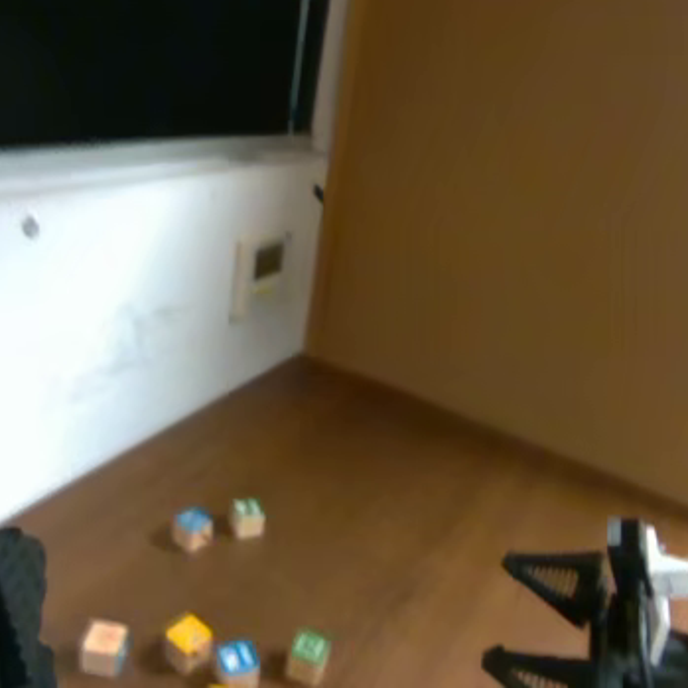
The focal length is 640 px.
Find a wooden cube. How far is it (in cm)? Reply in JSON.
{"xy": [107, 637], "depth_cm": 56.6}
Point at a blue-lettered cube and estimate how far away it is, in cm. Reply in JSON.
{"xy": [194, 527], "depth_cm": 71.7}
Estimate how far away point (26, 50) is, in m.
0.86
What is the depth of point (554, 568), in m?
0.53
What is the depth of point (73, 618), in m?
0.61
